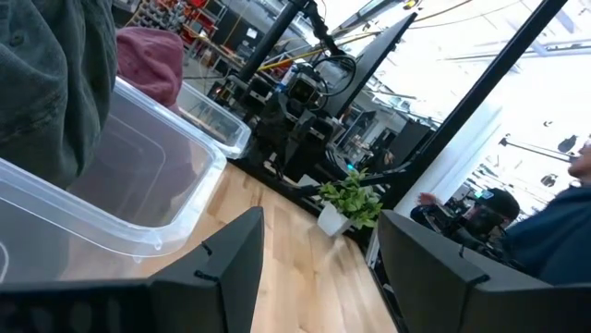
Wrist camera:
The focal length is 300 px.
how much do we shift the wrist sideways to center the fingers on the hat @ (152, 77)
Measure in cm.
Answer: left: 20.1 cm
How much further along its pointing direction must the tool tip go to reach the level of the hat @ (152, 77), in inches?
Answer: 12.2 in
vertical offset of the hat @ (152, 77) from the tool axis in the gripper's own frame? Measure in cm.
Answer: up: 3.6 cm
